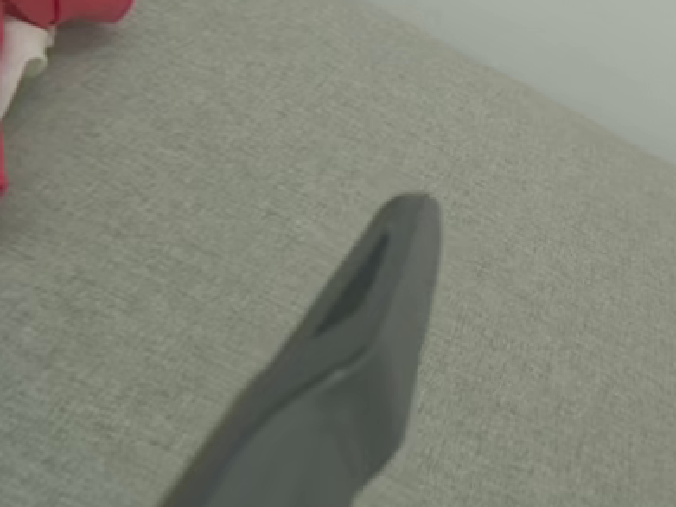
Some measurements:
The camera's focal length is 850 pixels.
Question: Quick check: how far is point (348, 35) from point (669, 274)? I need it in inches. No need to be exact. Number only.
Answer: 8

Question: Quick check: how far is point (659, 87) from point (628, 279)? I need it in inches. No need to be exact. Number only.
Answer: 12

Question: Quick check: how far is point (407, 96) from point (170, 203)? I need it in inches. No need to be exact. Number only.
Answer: 6

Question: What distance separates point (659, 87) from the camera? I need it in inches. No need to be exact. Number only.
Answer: 23

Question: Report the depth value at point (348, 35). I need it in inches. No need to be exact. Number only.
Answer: 17

